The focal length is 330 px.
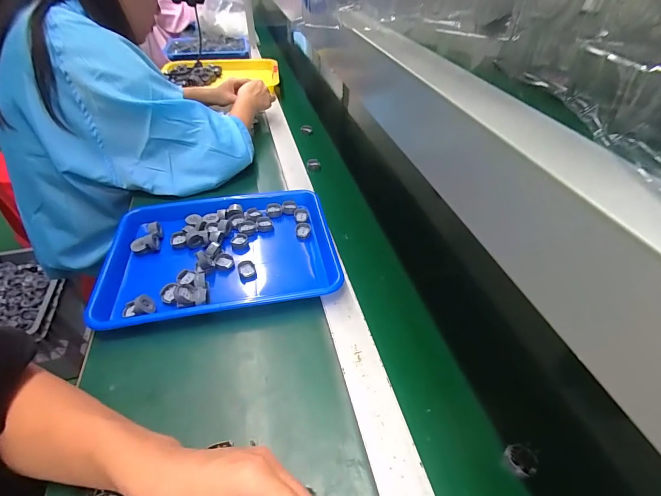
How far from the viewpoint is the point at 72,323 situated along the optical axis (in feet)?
3.846

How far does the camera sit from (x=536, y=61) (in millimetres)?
281

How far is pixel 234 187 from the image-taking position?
2.216 ft

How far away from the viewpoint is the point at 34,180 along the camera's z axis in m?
0.617

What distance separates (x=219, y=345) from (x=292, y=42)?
7.312 ft

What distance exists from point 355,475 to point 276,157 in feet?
2.187

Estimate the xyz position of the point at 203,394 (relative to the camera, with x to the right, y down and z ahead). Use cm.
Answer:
(-14.2, 16.2, 36.1)

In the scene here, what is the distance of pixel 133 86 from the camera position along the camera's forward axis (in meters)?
0.551

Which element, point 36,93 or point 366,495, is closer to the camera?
point 366,495

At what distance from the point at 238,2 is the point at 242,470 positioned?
6.323 ft

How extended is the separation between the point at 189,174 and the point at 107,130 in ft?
0.480

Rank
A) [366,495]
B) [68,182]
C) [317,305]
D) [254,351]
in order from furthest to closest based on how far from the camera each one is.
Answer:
1. [68,182]
2. [317,305]
3. [254,351]
4. [366,495]

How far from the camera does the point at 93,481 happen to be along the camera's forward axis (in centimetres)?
25.3

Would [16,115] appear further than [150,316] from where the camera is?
Yes

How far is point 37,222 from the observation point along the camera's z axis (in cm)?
67.0

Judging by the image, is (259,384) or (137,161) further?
(137,161)

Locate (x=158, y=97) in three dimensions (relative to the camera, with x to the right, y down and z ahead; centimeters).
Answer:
(-30.4, -26.5, 57.9)

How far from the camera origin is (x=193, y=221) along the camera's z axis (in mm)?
563

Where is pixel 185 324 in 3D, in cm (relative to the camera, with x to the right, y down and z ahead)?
(-19.1, 10.1, 42.9)

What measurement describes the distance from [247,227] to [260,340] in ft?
0.699

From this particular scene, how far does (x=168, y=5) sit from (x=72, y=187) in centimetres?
156.2

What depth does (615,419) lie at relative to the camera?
65.5cm

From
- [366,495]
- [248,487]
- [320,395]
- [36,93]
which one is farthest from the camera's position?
[36,93]
